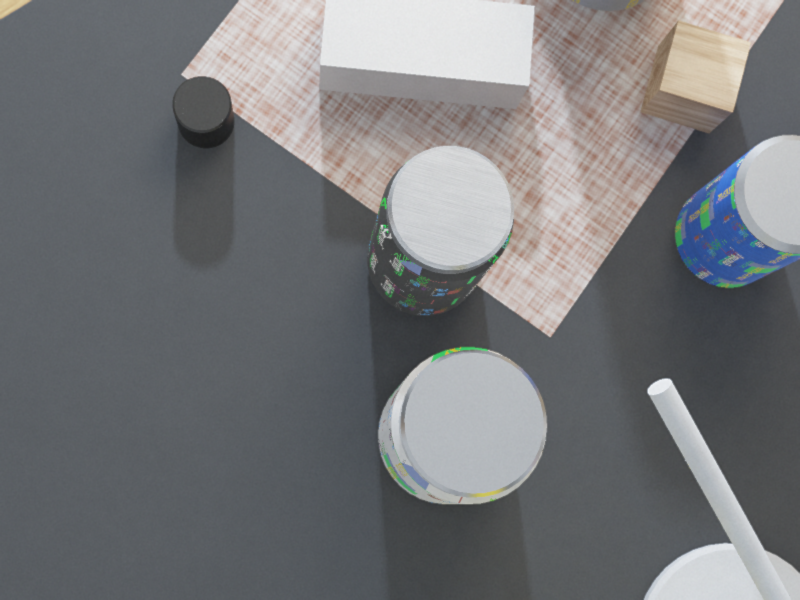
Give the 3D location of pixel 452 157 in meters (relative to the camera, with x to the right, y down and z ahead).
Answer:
(0.027, -0.072, 0.667)

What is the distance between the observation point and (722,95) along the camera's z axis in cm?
79.6

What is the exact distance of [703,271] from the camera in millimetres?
806

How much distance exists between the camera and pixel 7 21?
816 mm

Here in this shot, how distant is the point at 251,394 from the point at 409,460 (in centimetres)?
16.0

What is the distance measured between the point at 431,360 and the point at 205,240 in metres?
0.194

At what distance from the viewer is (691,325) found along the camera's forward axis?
82.0cm

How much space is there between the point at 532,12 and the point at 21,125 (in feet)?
1.049

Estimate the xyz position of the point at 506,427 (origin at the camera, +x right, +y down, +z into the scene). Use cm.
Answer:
(5.4, 6.4, 66.4)

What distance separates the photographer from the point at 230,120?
0.792m

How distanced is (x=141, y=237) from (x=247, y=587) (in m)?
0.220

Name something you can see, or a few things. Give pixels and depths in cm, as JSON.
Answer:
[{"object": "cylinder", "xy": [203, 111], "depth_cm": 77.9}, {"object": "can", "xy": [745, 217], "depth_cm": 70.9}]

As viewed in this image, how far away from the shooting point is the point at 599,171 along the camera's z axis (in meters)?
0.831

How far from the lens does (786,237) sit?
27.80 inches

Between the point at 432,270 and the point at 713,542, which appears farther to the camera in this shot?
the point at 713,542

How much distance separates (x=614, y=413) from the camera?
2.651 feet

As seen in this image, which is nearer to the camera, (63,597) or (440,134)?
(63,597)
